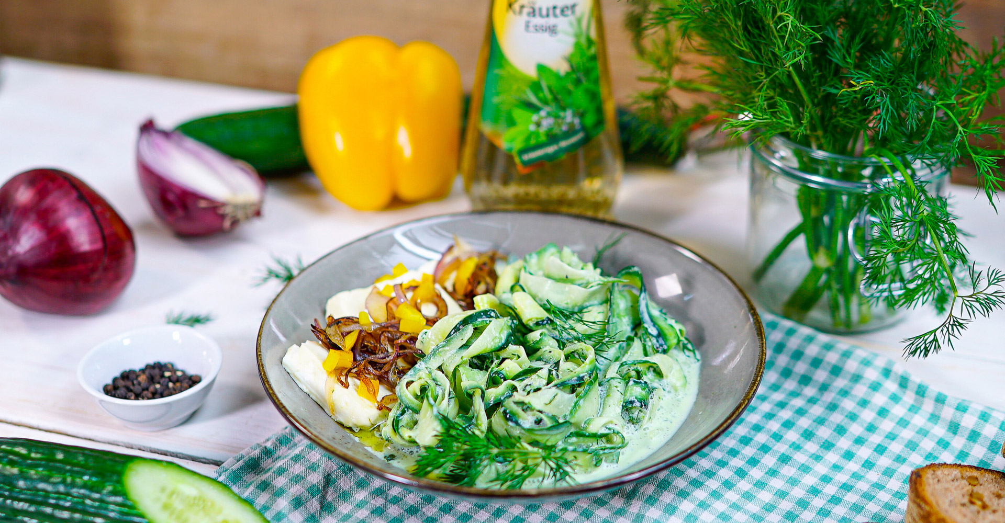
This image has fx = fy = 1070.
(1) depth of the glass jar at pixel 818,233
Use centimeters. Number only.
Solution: 52.6
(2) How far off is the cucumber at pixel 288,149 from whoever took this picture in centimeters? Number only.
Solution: 71.3
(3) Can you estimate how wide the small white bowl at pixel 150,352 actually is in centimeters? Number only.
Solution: 6.6
